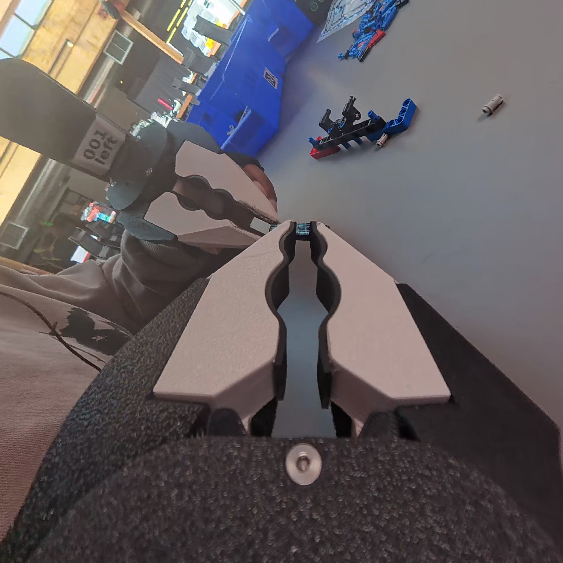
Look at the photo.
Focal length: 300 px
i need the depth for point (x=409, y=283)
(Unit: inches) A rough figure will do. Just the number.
6

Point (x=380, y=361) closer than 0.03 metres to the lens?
Nope

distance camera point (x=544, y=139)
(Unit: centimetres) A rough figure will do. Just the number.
12

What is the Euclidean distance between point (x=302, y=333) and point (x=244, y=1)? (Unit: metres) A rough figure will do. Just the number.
3.75

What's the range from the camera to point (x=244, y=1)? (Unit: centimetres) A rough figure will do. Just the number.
272

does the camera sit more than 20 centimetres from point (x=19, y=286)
Yep

